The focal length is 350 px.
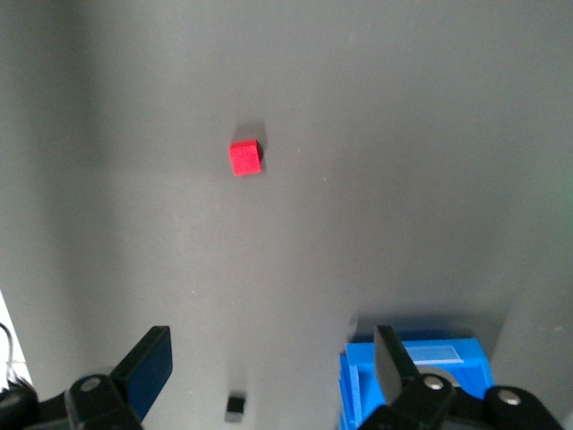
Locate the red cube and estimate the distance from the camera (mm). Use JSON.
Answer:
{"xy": [245, 157], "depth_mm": 464}

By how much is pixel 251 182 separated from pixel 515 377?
2.153ft

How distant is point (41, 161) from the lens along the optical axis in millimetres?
467

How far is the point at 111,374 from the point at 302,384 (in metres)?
0.665

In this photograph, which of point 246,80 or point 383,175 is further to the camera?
point 383,175

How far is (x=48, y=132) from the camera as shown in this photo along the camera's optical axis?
0.452m

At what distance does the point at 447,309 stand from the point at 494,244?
145mm

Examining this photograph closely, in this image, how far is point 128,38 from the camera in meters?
0.410

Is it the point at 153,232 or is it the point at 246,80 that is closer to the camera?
the point at 246,80

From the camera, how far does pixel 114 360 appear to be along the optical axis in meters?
0.637

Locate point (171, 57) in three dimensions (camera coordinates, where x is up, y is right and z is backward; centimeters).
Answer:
(19.6, -14.5, -42.5)

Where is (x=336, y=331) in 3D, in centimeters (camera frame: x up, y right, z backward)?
(-21.4, 8.8, -64.5)

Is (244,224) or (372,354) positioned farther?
(372,354)

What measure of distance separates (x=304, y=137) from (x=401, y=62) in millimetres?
157

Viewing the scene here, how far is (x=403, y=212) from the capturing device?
54.4 centimetres

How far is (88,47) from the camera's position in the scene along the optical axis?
1.353ft

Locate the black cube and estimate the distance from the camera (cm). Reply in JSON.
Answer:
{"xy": [235, 406], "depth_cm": 70.3}

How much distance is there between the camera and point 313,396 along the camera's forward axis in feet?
2.380

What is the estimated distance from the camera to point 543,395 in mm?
711
